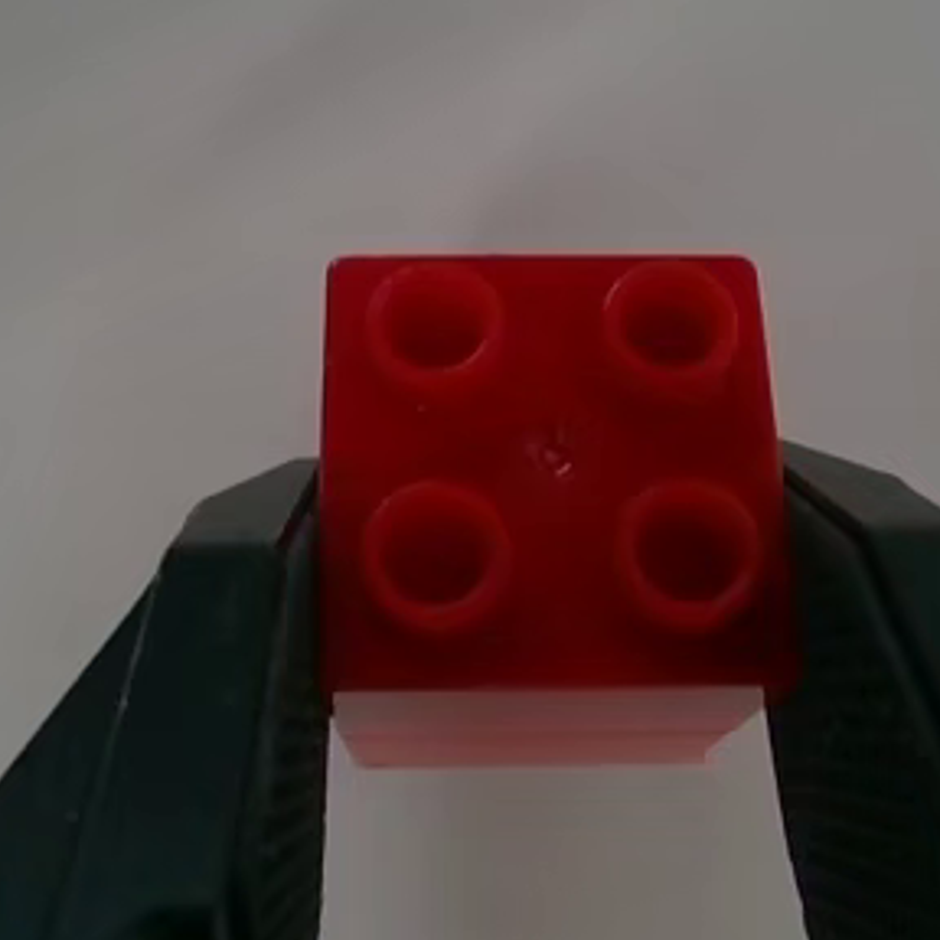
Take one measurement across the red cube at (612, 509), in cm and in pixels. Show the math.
Real size: about 3.0 cm
Edge pixels: (321, 509), (781, 509)
Apparent size = 781 - 321 = 460 px
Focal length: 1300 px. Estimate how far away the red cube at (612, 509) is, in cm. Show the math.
Depth = focal length * real size / apparent size = 1300 * 3.0 / 460 = 8.5 cm
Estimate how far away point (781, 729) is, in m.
0.09
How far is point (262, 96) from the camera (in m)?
0.17
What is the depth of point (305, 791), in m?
0.07
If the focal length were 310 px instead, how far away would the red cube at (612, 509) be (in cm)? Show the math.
Depth = focal length * real size / apparent size = 310 * 3.0 / 460 = 2.0 cm
